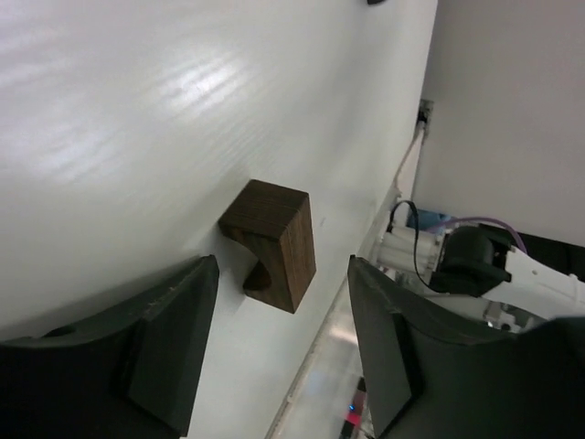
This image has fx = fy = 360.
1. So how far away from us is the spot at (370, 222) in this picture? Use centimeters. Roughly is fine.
48 centimeters
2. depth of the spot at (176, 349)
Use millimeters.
100 millimeters
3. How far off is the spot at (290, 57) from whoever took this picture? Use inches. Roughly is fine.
7 inches
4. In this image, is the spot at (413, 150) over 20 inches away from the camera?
yes
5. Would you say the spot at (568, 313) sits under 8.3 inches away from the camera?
no
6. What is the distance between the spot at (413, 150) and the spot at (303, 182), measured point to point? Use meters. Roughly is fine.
0.51 meters
